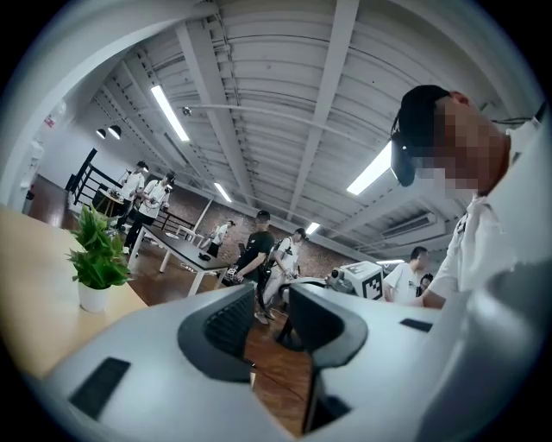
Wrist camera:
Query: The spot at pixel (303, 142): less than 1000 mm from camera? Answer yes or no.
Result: no
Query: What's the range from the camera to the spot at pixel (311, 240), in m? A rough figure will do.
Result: approximately 4.65 m
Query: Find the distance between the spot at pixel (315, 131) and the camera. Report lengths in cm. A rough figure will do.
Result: approximately 137 cm
